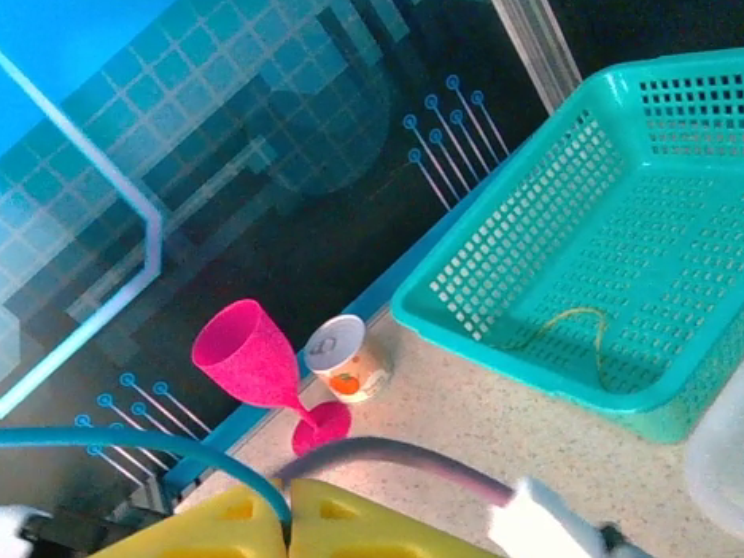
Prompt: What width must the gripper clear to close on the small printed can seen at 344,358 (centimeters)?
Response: Approximately 6.4 cm.

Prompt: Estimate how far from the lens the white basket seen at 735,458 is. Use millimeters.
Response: 321 mm, roughly.

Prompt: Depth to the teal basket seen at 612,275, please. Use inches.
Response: The depth is 22.3 in.

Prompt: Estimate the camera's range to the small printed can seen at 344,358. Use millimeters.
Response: 628 mm, roughly.

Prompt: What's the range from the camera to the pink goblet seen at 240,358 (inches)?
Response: Roughly 21.8 in.

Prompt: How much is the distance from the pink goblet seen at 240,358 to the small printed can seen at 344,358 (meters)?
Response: It's about 0.124 m.

